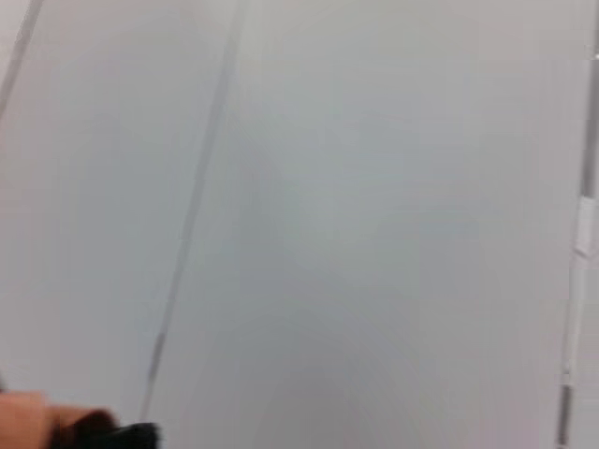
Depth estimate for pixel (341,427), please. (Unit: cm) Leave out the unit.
54.0
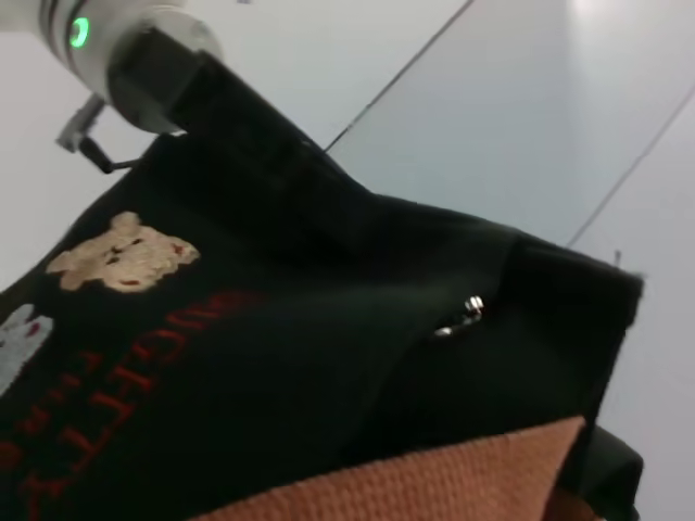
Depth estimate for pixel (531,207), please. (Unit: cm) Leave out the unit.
75.4
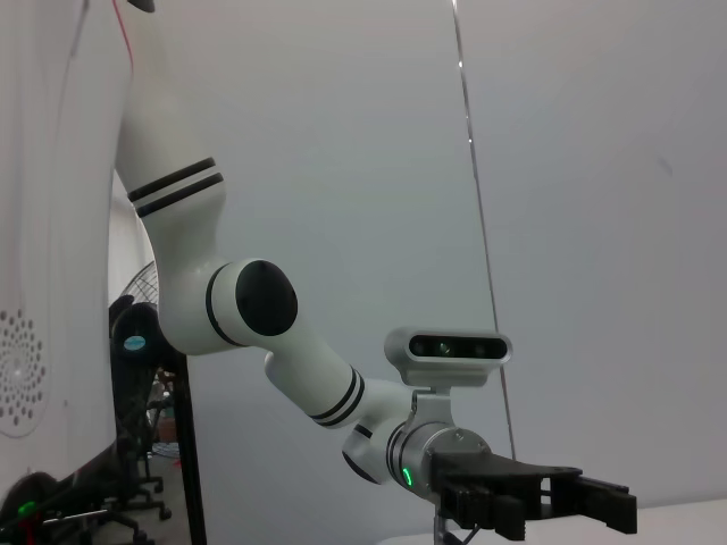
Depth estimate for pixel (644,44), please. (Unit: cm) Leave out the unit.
91.8
